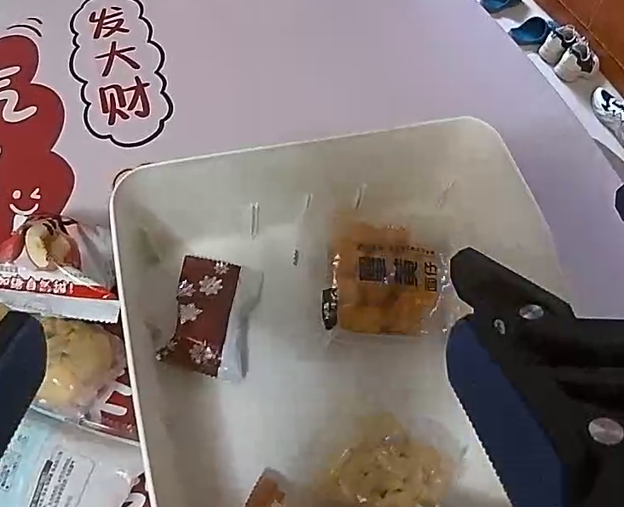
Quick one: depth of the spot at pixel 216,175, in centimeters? Roughly 30 centimeters
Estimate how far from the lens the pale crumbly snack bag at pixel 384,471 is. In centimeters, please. Roughly 27 centimeters
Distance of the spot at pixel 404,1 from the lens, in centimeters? Roughly 51 centimeters
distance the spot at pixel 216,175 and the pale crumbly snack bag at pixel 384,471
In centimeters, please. Roughly 19 centimeters
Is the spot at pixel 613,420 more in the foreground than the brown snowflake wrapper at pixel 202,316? Yes
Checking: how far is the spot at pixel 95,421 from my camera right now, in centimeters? Roughly 27 centimeters
